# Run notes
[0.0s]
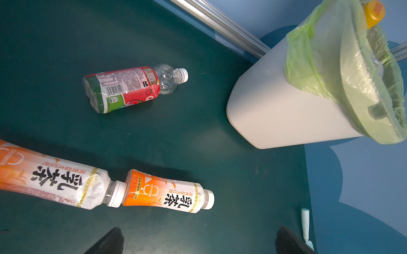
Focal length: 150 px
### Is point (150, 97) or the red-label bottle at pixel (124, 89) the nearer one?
The red-label bottle at pixel (124, 89)

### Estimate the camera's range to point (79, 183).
20.7 centimetres

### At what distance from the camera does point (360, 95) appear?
23.0 centimetres

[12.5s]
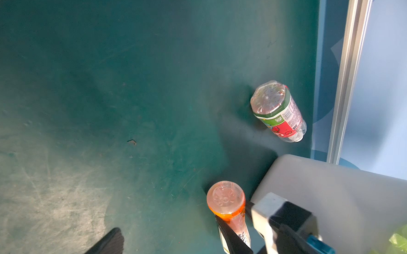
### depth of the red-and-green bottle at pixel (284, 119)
26.8 centimetres

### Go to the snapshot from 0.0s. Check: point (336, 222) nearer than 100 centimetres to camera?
Yes

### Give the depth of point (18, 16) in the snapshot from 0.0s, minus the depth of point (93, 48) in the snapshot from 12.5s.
13.5 centimetres

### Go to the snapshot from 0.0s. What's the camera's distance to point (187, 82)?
42.5 centimetres

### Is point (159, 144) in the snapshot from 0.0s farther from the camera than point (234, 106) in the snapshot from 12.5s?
Yes

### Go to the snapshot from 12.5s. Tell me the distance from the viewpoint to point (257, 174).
37.3 centimetres

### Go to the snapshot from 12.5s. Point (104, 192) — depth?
15.3 centimetres

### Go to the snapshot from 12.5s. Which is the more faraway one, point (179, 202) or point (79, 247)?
Point (179, 202)

